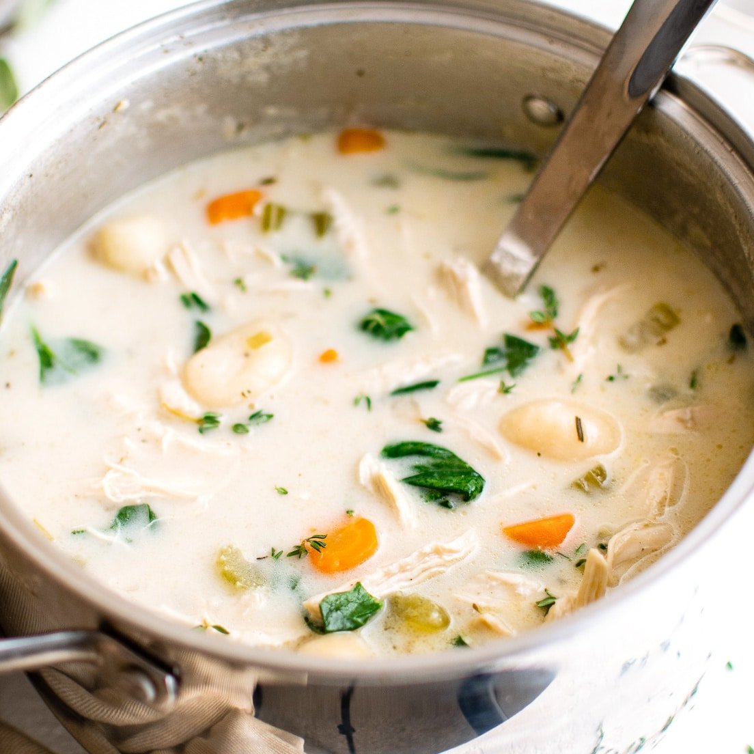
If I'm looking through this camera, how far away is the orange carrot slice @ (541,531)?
Around 37.6 centimetres
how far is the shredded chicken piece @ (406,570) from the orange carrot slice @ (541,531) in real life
Around 3.8 centimetres
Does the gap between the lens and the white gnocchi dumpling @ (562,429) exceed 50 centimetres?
No
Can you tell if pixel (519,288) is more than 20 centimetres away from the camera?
Yes
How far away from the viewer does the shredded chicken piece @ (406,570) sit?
Around 36.7 centimetres
